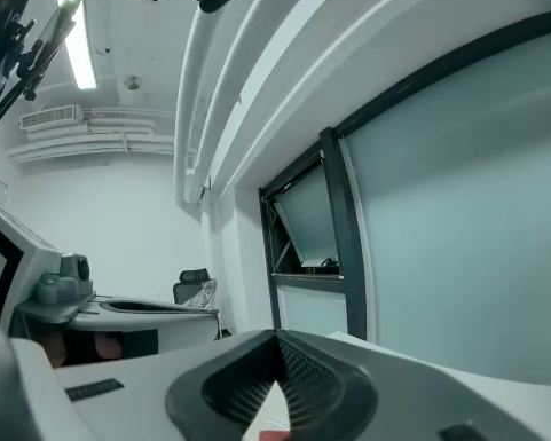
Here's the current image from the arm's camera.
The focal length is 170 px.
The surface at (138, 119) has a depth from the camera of 5.8 feet.
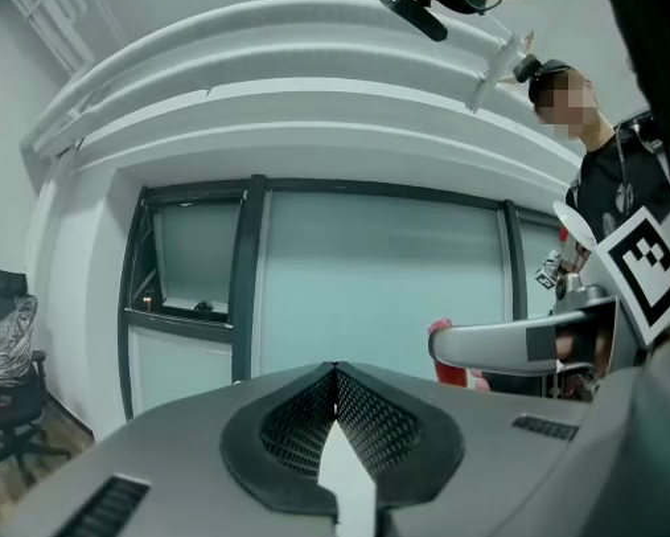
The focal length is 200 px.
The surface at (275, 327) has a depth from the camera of 3.4 feet.
